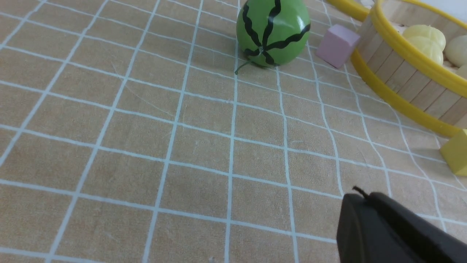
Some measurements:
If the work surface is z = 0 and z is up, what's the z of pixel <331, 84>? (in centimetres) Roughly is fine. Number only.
0
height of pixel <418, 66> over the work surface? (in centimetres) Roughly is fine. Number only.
5
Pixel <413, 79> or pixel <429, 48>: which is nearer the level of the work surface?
pixel <413, 79>
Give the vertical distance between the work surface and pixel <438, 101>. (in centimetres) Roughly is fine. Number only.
3
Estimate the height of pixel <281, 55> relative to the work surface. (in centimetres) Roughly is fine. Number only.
3
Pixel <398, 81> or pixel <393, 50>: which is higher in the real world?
pixel <393, 50>
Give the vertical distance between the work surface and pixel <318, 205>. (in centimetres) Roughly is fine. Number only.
0
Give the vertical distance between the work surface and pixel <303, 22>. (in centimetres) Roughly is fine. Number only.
6
